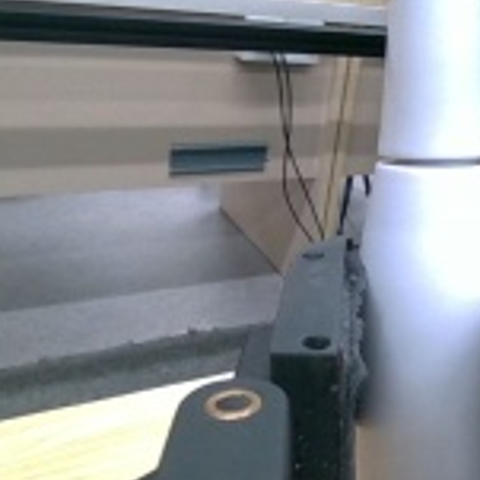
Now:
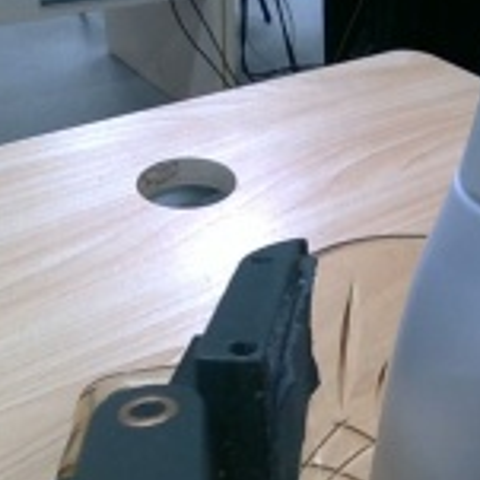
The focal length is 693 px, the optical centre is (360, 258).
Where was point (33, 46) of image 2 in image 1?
[154, 193]
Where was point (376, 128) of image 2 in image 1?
hidden
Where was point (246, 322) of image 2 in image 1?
on the gripper
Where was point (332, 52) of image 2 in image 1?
hidden
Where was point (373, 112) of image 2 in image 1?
hidden
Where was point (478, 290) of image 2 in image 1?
moved
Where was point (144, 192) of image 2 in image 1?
hidden
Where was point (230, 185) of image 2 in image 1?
hidden
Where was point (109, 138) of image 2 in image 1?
hidden
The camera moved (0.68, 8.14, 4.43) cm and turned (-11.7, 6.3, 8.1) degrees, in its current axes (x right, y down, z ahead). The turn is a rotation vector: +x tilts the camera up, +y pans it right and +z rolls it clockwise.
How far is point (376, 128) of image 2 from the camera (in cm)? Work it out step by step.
In image 1: hidden, so can't triangulate
Depth by eye ≈ 42.0 cm
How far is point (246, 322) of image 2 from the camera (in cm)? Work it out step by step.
In image 1: it moves with the camera, so can't triangulate
Depth by eye ≈ 7.9 cm
